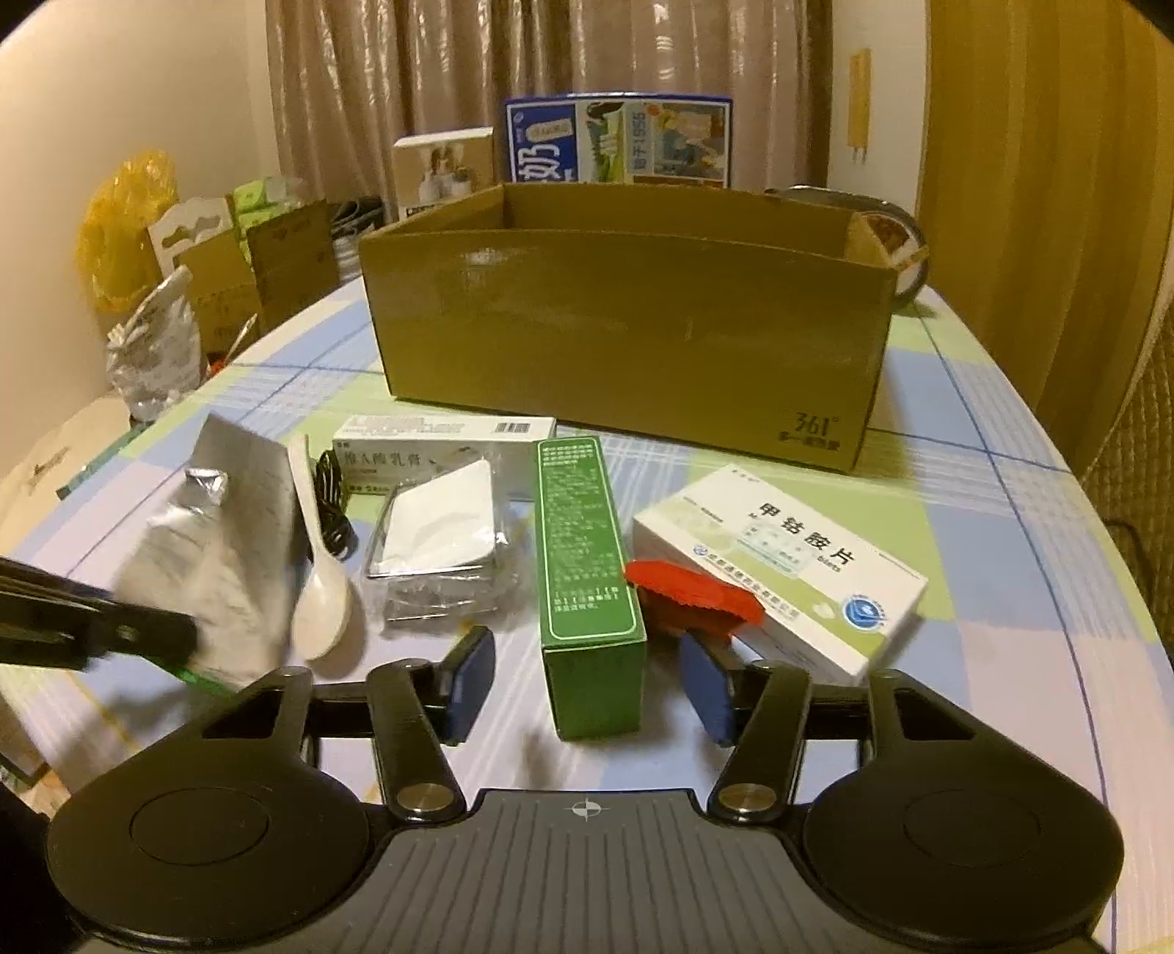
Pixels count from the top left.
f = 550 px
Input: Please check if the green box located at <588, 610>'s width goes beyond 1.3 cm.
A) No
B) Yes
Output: B)
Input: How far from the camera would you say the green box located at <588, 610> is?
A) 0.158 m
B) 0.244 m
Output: A)
